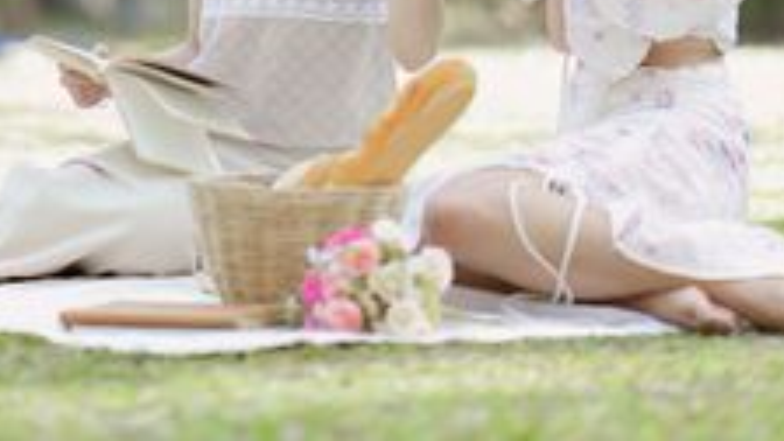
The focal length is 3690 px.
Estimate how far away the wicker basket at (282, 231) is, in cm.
619.5
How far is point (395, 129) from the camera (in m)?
6.129
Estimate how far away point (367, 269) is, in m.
5.938
